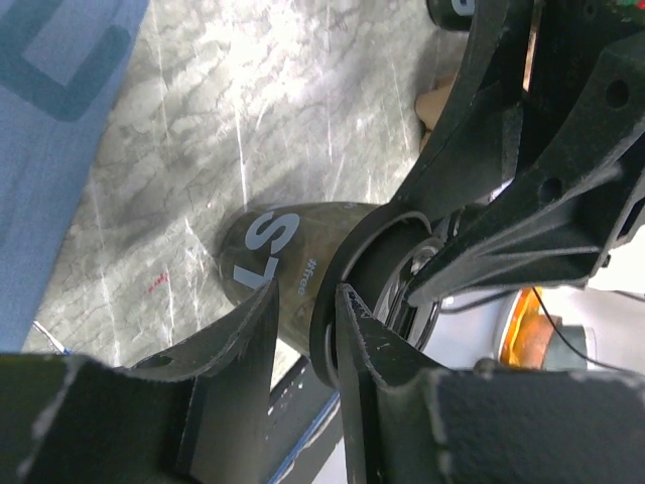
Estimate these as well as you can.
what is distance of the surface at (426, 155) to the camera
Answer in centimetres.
17.9 centimetres

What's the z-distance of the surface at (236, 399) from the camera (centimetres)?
7.8 centimetres

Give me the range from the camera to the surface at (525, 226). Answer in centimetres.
15.1 centimetres

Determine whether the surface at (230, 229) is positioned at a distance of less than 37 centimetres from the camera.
Yep

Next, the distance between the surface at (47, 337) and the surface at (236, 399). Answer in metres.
0.131 metres

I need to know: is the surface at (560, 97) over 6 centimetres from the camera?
Yep

